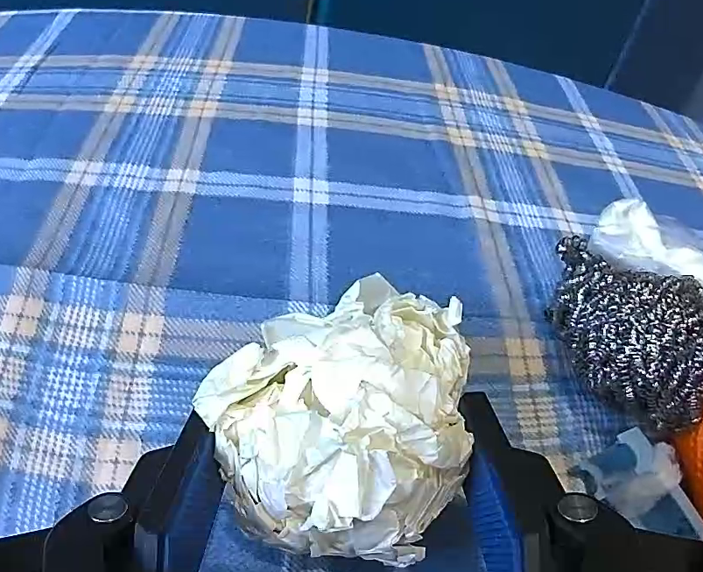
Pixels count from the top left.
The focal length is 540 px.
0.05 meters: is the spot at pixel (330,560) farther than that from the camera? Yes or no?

yes

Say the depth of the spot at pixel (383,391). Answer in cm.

It's roughly 9.1 centimeters from the lens.

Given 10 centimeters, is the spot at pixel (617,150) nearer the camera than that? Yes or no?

no

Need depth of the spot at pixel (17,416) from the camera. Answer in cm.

11.8 centimeters or so.

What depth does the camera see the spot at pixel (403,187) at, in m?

About 0.201 meters.

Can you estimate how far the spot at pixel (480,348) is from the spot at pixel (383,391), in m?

approx 0.075 meters

